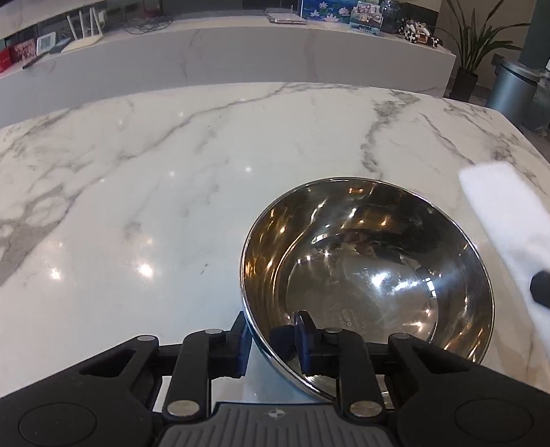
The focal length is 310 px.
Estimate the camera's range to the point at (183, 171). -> Roughly 0.284 meters.
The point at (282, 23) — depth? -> Roughly 1.154 meters.
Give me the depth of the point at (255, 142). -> Roughly 0.320 meters.
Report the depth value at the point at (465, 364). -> Roughly 0.067 meters.
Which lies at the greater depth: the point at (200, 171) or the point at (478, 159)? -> The point at (478, 159).
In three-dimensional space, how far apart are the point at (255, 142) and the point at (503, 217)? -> Roughly 0.246 meters.
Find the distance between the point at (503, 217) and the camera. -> Roughly 0.150 meters.
